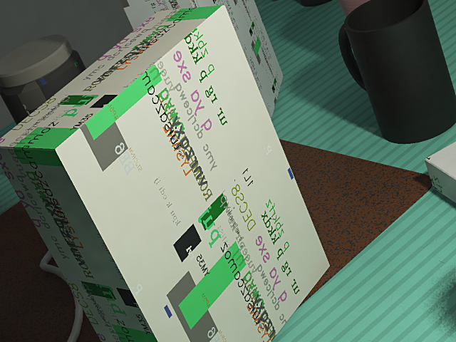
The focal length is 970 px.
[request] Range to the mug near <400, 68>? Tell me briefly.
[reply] 75.8cm or so.
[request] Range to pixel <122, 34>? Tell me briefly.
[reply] 389.8cm or so.
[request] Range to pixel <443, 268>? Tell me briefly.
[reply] 64.6cm or so.
